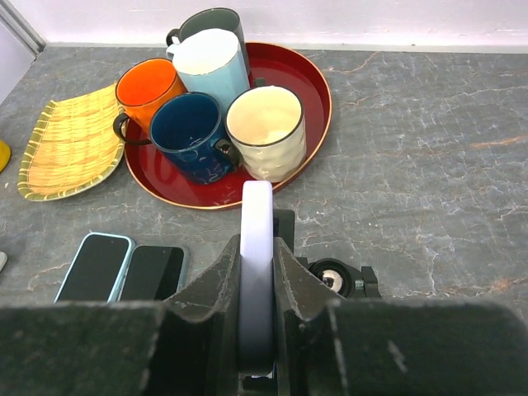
(1) Direction in the image for moving the tray at pixel (283, 66) to the phone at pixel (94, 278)? Answer up or down.
Solution: Down.
(2) Say left or right: where is the gripper relative to the tray at pixel (283, 66) in the picture?
Solution: Left.
(3) Left or right: in which direction does the phone need to move to be horizontally centred, with the camera kept still?
Solution: Right.
